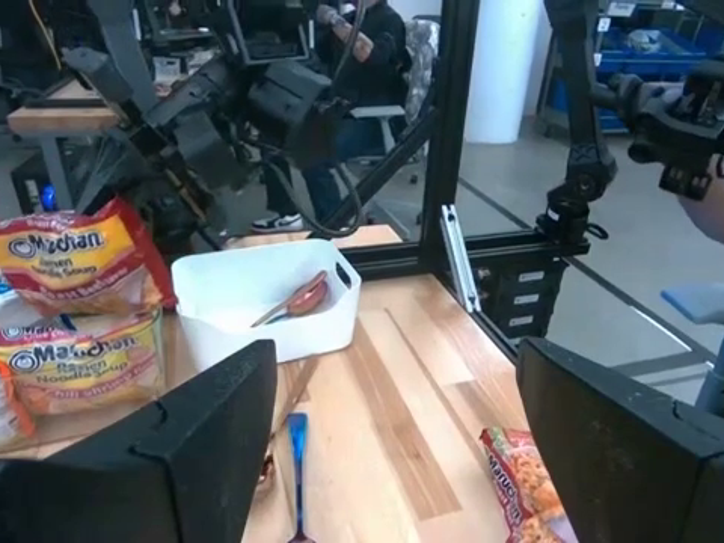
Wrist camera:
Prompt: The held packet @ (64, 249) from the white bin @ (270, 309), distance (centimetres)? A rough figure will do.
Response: It comes to 28 centimetres.

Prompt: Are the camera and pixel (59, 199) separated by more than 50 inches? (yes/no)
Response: Yes.

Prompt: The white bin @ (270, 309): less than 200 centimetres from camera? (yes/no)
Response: Yes.

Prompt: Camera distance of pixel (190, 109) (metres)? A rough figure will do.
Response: It's about 0.40 metres away.

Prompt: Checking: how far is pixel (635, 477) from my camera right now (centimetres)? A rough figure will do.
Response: Its depth is about 7 centimetres.

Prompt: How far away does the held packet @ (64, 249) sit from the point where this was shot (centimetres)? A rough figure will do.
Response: Looks like 39 centimetres.

